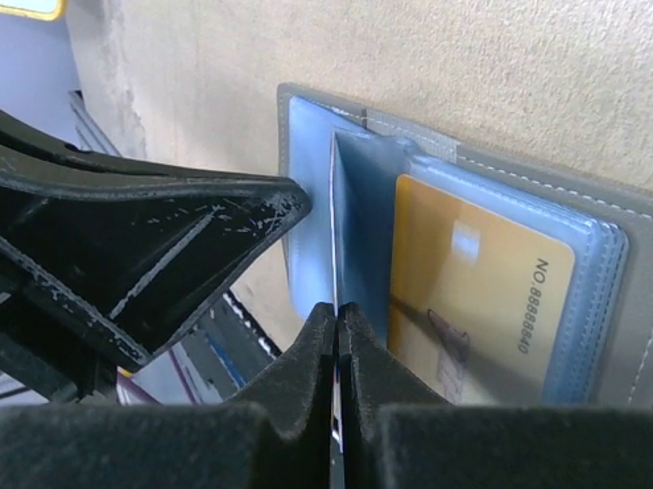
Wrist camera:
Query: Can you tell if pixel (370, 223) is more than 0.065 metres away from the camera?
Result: Yes
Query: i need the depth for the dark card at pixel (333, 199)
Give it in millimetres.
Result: 177 millimetres
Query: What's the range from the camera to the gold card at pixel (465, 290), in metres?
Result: 0.132 metres
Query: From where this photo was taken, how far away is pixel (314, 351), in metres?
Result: 0.103 metres
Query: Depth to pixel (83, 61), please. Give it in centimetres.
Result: 54.3 centimetres
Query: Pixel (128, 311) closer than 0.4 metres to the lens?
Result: Yes
